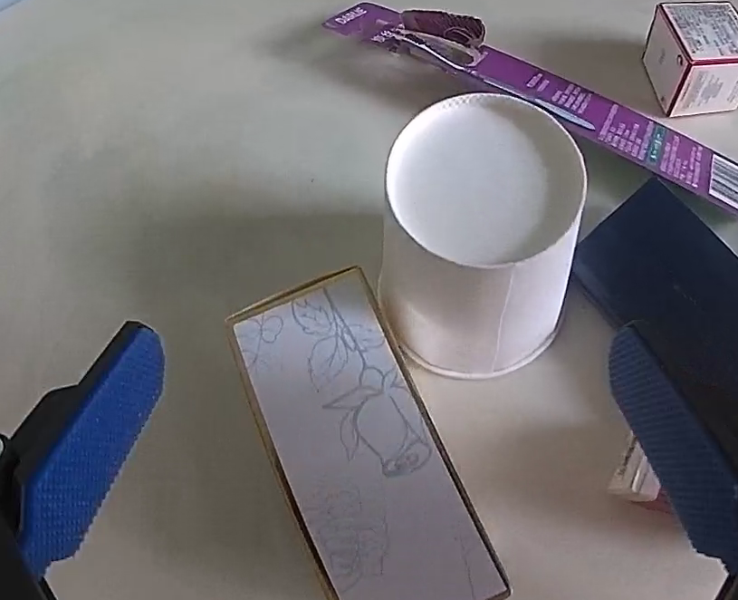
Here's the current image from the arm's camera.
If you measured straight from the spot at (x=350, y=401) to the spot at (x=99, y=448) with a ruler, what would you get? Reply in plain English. Estimated: 8.4 centimetres.
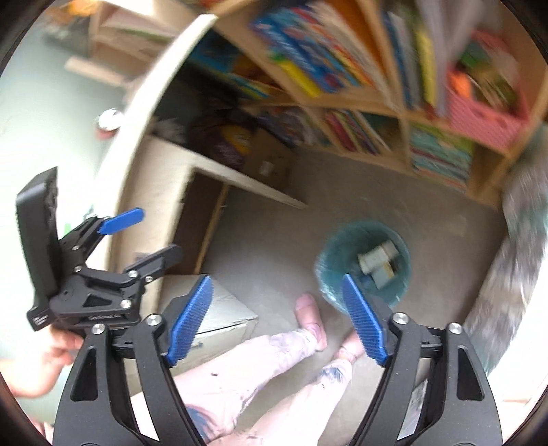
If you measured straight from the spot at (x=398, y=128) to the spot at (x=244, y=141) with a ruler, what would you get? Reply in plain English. Estimated: 61.8 centimetres.
